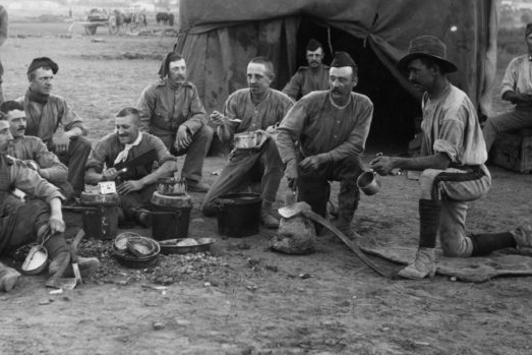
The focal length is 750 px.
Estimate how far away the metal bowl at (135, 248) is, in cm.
489.8
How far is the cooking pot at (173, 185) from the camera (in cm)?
557.0
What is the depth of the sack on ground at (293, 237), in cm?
527.0
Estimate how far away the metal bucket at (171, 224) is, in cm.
539.8
